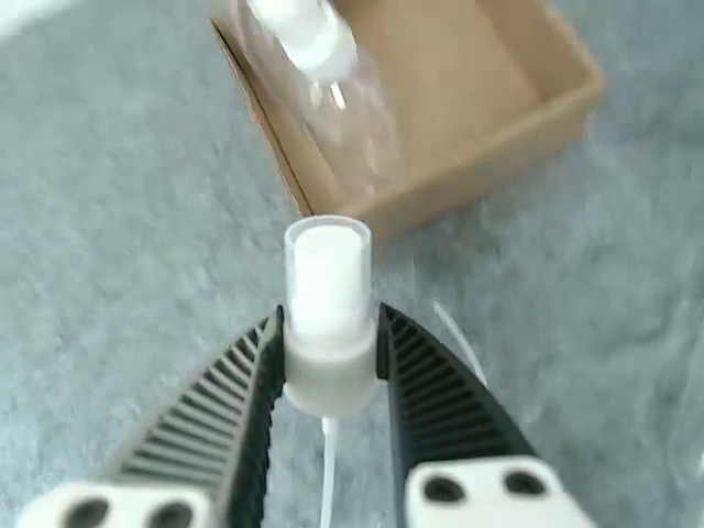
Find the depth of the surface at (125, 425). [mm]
around 309mm

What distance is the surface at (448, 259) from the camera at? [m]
around 0.273m

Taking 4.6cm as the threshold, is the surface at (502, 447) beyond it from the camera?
yes

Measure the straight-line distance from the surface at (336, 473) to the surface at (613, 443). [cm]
around 13.7cm

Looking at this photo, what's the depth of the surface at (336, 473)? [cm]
around 26.2cm

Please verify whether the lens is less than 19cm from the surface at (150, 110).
no

